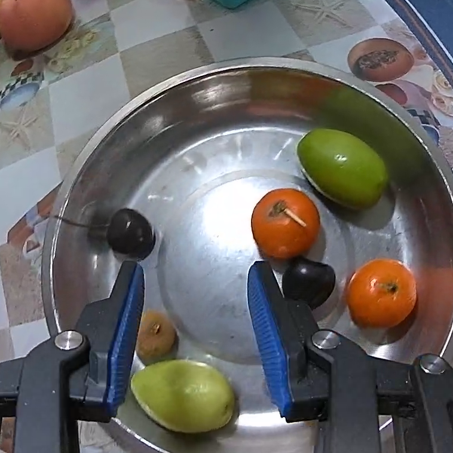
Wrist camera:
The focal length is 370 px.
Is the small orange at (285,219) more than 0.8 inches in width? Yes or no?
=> yes
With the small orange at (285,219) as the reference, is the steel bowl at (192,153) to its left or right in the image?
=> left
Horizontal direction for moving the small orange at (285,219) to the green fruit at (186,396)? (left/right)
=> left
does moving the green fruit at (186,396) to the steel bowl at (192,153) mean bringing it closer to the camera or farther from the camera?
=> farther
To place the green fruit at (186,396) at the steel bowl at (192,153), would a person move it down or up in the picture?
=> up
